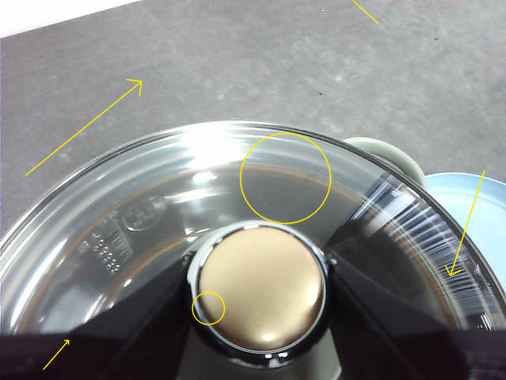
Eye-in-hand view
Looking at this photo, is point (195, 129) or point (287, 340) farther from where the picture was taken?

Point (195, 129)

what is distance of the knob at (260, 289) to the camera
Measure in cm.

About 9.6cm

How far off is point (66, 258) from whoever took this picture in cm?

About 17.6cm

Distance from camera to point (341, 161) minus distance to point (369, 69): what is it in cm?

About -26.7cm

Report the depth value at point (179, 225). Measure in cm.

About 20.0cm

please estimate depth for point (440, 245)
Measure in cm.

About 18.5cm

